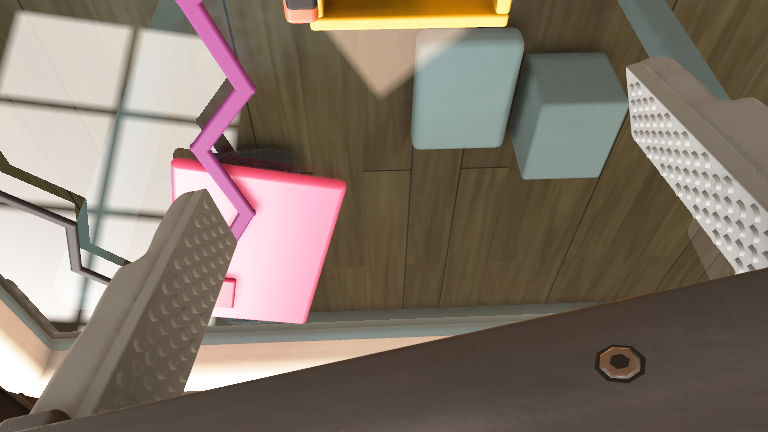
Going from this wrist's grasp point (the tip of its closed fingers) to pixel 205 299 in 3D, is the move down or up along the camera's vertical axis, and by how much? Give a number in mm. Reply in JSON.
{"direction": "down", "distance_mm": 35}

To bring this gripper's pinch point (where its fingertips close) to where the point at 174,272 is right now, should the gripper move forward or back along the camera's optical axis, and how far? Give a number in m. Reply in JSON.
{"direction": "back", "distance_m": 0.021}

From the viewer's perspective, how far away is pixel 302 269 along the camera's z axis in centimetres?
52.0

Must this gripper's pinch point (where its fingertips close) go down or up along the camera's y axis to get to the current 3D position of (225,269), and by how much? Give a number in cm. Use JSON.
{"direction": "down", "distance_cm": 2.9}

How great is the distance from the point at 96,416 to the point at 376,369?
39 mm

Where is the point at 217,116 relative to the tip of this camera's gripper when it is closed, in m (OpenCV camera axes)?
(-0.115, -0.050, 0.218)

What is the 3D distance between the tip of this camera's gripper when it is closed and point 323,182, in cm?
28.9

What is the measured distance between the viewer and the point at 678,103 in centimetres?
11.6

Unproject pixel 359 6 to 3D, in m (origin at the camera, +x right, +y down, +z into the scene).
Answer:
(-0.014, -0.117, 0.319)

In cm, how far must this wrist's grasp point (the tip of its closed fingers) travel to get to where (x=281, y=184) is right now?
29.2

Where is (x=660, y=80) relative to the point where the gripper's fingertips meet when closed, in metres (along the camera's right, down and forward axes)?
(0.053, -0.015, -0.027)

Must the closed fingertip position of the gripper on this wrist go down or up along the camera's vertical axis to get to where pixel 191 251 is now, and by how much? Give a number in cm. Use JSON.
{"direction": "down", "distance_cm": 2.3}

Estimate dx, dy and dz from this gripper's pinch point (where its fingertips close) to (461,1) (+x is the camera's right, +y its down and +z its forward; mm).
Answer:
(36, -107, 171)

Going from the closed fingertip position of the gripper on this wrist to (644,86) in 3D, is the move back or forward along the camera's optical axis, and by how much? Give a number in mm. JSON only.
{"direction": "back", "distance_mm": 26}

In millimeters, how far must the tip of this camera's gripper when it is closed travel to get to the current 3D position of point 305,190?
294

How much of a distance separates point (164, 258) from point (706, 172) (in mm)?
114

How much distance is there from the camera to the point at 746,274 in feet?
0.200

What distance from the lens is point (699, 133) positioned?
105 mm

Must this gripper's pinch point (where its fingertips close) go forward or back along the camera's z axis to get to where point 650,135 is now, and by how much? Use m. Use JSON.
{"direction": "back", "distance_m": 0.023}

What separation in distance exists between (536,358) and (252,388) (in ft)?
0.112
